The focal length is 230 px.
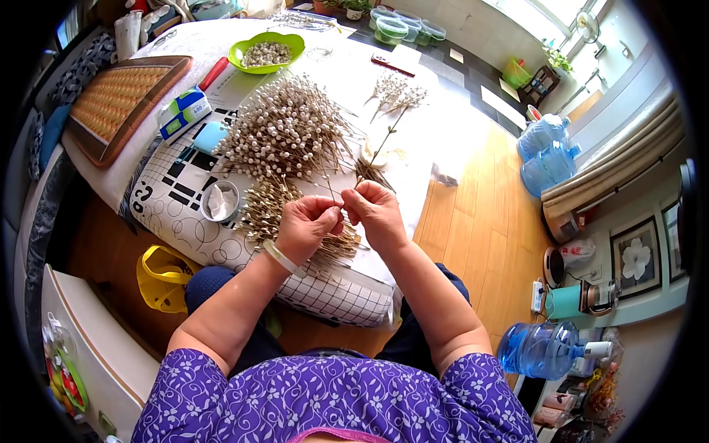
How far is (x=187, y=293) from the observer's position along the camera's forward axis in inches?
11.33

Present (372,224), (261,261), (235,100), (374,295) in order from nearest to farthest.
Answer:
(261,261), (372,224), (374,295), (235,100)

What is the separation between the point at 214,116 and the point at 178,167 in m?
0.16

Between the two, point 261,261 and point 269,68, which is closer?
point 261,261

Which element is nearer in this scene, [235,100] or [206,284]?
[206,284]

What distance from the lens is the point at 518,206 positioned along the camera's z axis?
1.11 meters

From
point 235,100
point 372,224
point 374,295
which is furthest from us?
point 235,100

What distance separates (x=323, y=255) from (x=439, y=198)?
0.76 m

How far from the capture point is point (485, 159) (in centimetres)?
116.0

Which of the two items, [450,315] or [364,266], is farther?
[364,266]

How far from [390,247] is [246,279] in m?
0.20

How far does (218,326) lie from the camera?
24.0 cm

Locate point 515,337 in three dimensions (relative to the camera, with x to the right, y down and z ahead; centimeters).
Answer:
(76.2, 54.8, 72.9)

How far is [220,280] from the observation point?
31.7 centimetres

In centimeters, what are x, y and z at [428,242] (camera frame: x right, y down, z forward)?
(32.9, 10.2, 91.4)

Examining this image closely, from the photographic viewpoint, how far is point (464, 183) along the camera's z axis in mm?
1038

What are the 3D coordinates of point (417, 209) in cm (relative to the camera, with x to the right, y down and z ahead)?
(15.0, -1.9, 49.5)

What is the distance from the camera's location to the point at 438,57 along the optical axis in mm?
1525

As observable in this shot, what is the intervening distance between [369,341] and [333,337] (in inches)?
5.10

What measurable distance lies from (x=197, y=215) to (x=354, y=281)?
1.127ft

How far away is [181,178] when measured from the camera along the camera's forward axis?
40.4 centimetres

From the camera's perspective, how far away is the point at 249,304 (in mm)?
268

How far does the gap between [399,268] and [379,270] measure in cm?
11.5
